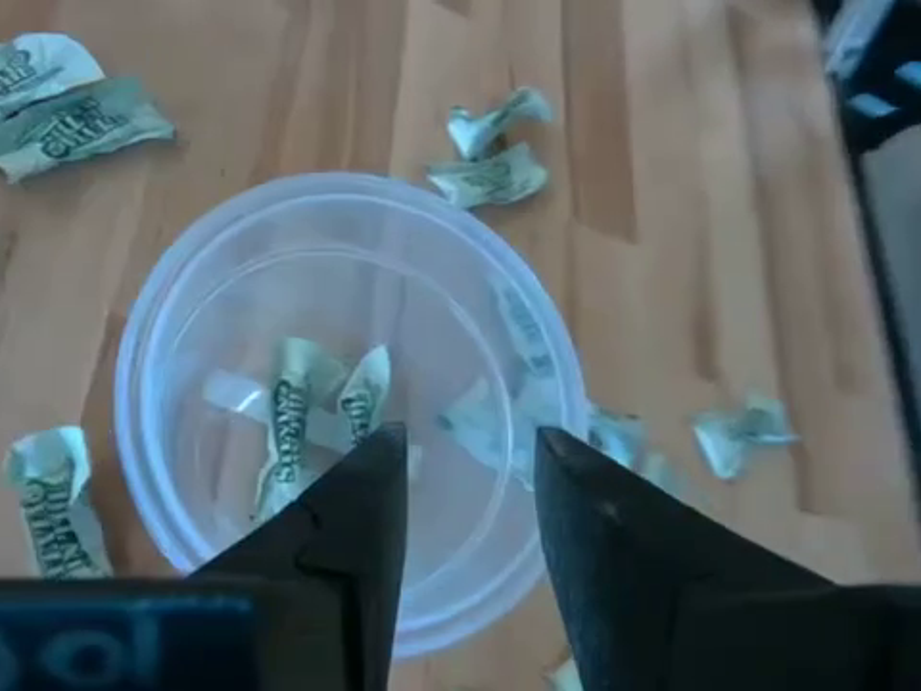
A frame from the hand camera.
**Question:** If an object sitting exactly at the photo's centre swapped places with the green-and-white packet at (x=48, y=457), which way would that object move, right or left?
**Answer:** Left

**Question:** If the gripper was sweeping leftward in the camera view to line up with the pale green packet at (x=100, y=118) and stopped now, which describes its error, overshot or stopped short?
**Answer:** Stopped short

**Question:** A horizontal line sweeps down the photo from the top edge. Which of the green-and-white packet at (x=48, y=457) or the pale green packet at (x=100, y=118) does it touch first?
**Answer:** The pale green packet

